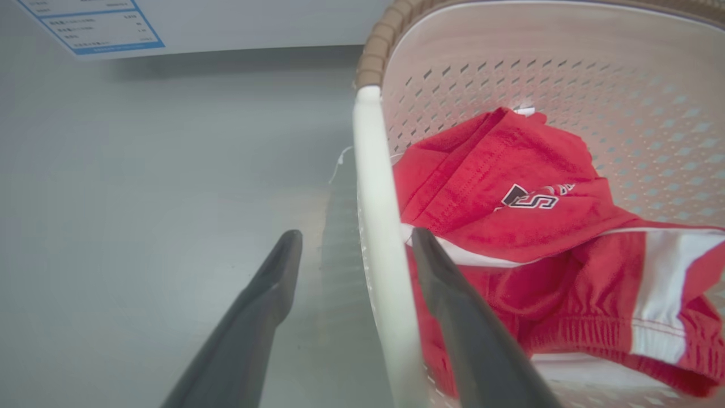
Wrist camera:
camera range to the point at (122, 331): 21.4 centimeters
camera range to the point at (341, 131): 27.4 centimeters
camera range to the point at (177, 294): 22.6 centimeters
camera range to the point at (327, 164): 26.7 centimeters
camera range to the point at (321, 261): 23.6 centimeters
camera range to the point at (279, 127): 26.6 centimeters
